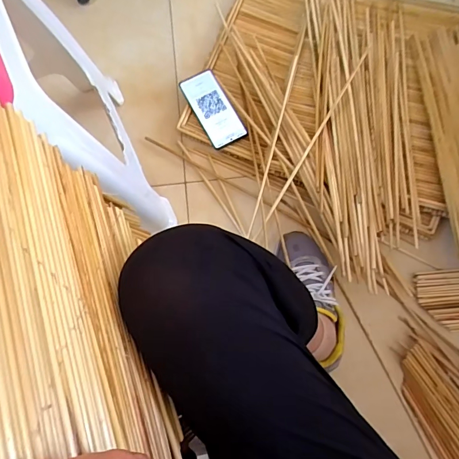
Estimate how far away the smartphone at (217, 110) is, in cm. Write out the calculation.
Edges: (193, 75), (232, 143)
Actual span across the line of sight ≈ 15.1 cm
Span in pixels = √((232 − 193)² + (143 − 75)²) = 78 px
Focal length ≈ 390 px
Depth = focal length × actual span / span in pixels = 390 × 15.1 / 78 = 75.5 cm
